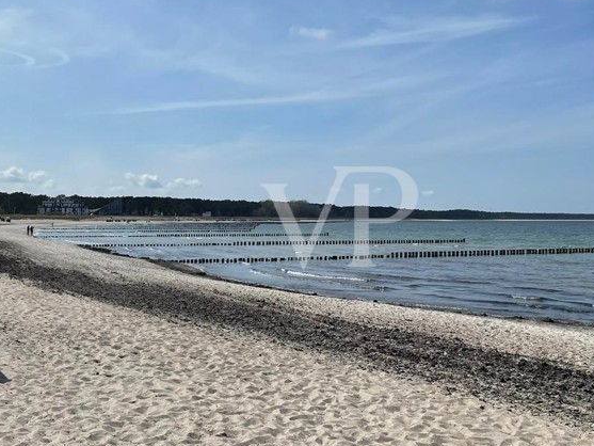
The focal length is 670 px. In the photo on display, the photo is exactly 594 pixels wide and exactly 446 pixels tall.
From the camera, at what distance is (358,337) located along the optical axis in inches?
549

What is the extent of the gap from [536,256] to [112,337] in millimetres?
46718

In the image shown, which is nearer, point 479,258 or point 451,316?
point 451,316

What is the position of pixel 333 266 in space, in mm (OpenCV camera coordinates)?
(2388, 2821, 43171)

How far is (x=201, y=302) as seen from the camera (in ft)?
61.8

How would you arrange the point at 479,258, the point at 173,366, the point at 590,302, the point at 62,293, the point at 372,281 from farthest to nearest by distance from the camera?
the point at 479,258, the point at 372,281, the point at 590,302, the point at 62,293, the point at 173,366

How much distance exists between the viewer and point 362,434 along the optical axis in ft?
23.2

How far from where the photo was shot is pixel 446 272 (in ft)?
126

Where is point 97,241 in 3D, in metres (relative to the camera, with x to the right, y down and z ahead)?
(-19.20, 1.85, 66.13)

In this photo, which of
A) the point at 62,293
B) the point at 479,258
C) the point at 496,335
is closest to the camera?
the point at 496,335

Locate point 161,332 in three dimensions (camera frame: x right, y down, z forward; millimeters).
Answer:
(-2598, 2122, 13135)

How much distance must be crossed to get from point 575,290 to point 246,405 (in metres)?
24.1

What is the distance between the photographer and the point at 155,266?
36.1m

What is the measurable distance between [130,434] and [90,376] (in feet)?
8.69

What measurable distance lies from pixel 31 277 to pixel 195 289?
5583 mm

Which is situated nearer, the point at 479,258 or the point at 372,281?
the point at 372,281

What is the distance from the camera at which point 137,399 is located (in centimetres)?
812

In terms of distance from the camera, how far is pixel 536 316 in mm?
21021

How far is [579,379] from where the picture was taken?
10671mm

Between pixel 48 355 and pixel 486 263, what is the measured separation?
3932cm

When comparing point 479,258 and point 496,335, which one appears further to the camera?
point 479,258

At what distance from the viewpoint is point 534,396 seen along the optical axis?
929 centimetres

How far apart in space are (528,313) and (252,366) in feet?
46.5
